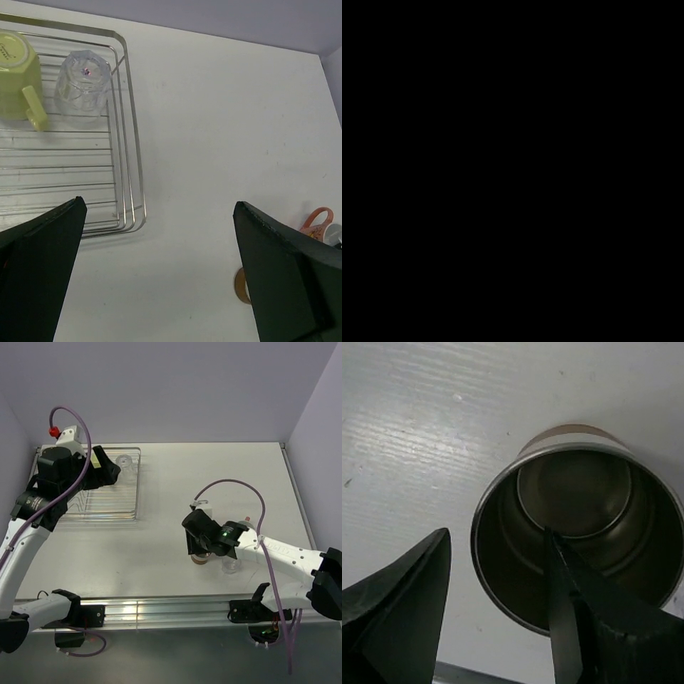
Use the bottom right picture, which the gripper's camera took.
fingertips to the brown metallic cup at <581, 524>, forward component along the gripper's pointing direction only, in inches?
1.9 in along the approach axis.
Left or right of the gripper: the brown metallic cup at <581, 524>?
Right, judging by the image.
